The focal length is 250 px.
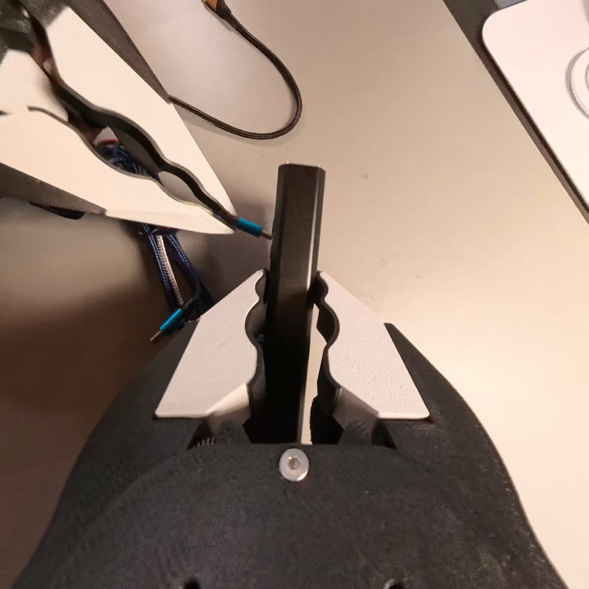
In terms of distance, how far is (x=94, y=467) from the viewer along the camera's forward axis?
0.173 feet

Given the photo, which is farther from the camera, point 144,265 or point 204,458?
point 144,265

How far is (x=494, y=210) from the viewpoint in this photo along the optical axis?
20.7 centimetres

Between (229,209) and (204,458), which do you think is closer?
(204,458)

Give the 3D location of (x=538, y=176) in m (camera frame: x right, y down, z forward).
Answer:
(0.210, -0.101, 0.213)

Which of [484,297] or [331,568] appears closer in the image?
[331,568]

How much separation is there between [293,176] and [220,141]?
12.2 cm

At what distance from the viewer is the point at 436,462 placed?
0.055 m

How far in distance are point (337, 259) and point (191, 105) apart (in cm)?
17.9

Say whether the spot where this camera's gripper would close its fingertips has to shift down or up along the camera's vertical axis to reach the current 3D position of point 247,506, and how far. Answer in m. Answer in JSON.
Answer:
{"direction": "down", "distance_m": 0.052}

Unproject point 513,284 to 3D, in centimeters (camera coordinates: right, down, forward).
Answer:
(17.6, -0.8, 19.9)

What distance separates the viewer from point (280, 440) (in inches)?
4.83

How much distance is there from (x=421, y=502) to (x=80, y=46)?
0.185 meters

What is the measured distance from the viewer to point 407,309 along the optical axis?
0.193 meters

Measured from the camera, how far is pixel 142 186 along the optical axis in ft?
0.396

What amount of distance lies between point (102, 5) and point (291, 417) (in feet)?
0.640

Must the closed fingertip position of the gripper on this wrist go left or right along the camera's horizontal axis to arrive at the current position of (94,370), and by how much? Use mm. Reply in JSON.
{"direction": "left", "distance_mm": 141}

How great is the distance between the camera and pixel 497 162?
0.700 ft

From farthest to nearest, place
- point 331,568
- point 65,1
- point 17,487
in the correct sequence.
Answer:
point 17,487 > point 65,1 > point 331,568

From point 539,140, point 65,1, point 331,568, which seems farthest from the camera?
point 539,140

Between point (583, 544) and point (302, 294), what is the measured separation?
26.9 cm

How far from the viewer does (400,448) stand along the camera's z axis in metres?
0.057

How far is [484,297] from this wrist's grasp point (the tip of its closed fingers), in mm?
159

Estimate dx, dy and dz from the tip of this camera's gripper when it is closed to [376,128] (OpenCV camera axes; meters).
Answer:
(0.073, -0.130, 0.060)

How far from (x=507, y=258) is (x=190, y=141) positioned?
24.5 centimetres

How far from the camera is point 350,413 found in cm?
6.9

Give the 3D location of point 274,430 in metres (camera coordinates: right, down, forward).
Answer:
(-0.010, 0.067, 0.123)
